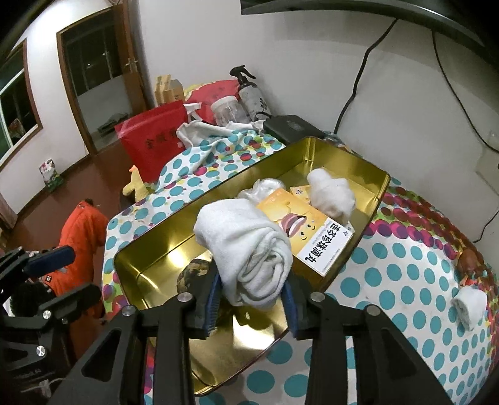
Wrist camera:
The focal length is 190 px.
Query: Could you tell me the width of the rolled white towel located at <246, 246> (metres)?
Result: 0.04 metres.
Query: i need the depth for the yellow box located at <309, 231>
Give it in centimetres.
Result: 15 centimetres.
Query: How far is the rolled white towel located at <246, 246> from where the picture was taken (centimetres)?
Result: 9 centimetres.
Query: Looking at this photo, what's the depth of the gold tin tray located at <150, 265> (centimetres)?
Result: 20 centimetres.
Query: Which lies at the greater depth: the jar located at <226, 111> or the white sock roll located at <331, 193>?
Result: The jar.
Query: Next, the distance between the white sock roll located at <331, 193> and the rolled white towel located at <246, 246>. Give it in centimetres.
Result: 12 centimetres.
